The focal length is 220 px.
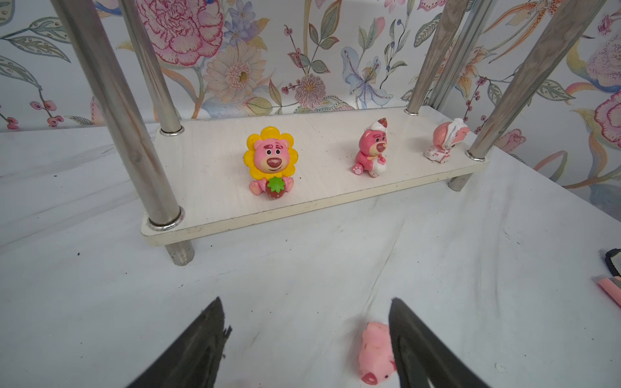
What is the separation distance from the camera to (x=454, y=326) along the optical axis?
23.7 centimetres

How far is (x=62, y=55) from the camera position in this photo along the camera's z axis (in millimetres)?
374

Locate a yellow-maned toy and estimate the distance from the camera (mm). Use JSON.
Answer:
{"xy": [270, 160], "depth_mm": 217}

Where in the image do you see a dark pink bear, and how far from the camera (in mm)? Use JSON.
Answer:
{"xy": [371, 149], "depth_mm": 272}

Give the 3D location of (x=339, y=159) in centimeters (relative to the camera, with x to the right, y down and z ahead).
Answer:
(4.6, -3.9, 31.6)

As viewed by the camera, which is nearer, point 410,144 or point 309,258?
point 309,258

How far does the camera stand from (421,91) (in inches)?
17.51

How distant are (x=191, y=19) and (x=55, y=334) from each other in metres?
0.473

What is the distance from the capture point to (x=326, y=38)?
529mm

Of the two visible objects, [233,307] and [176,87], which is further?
[176,87]

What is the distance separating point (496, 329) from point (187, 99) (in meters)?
0.628

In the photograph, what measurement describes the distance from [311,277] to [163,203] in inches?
6.64

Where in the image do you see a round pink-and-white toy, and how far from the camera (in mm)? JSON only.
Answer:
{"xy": [447, 139], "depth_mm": 312}

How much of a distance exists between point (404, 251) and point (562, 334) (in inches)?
7.02

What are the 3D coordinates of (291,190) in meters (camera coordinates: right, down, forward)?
(-0.019, 0.003, 0.257)

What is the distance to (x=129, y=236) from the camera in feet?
0.859

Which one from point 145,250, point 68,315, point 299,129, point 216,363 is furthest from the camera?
point 299,129

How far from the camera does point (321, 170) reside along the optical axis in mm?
291

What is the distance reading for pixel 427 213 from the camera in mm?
356

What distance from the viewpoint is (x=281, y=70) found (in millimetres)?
529
